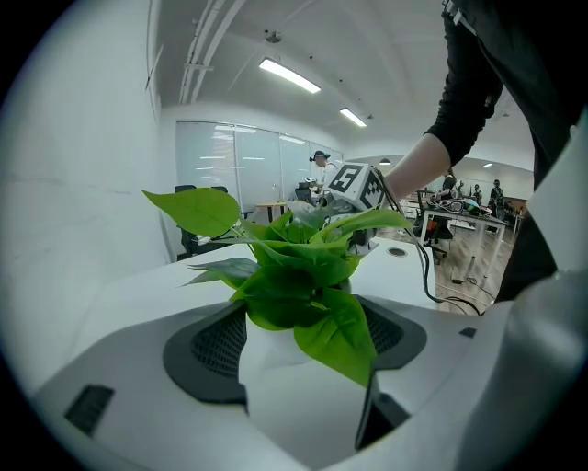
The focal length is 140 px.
> is the spot at [343, 110] nearer to camera compared to the spot at [201, 246]
Write 1 for yes and 0 for no.
0
> Based on this photo, what's the distance between the spot at [306, 155] and the spot at [346, 133]? Roughly is fine.
Straight line: 2.5 metres.
> Which is nearer in depth, the spot at [294, 166] or the spot at [346, 133]?
The spot at [294, 166] is closer to the camera.
> nearer the camera? the spot at [297, 153] or the spot at [333, 126]
That's the spot at [297, 153].
> Tell me how far into the scene the spot at [306, 155] sits, measured from the camera. Roughly is fine.
The camera is 3.6 metres from the spot at [306, 155].
